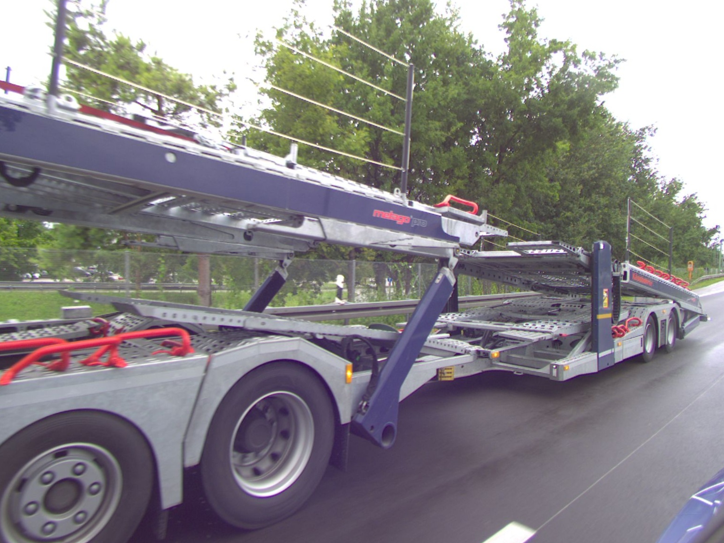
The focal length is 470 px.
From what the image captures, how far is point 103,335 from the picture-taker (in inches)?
144

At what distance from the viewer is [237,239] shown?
17.0 feet

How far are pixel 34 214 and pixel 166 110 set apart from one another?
8.39 ft

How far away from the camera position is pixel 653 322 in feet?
26.7

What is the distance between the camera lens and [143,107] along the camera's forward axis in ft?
7.18

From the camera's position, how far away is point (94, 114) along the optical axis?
200 cm

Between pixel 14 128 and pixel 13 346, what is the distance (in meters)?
2.21

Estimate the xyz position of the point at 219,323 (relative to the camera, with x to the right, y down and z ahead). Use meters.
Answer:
(-1.61, 0.56, 5.16)

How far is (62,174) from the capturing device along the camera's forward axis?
2.06m

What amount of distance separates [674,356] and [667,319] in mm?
602

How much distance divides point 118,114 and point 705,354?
9.85 meters

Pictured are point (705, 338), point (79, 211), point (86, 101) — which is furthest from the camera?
point (705, 338)

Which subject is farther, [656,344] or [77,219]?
[656,344]

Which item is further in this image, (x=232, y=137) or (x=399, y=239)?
(x=399, y=239)

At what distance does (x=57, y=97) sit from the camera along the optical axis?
1.92 meters

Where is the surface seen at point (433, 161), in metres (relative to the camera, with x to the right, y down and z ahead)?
(0.56, -0.84, 3.71)

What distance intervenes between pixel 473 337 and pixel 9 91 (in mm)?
7451

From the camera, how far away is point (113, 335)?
3.94 meters

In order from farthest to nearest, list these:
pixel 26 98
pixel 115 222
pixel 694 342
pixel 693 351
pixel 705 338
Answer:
pixel 705 338 → pixel 694 342 → pixel 693 351 → pixel 115 222 → pixel 26 98

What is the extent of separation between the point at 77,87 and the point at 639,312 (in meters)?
8.48

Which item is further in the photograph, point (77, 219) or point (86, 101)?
point (77, 219)

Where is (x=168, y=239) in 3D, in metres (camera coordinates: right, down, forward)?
(-2.00, -0.31, 4.68)

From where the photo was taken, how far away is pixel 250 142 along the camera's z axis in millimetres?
2807
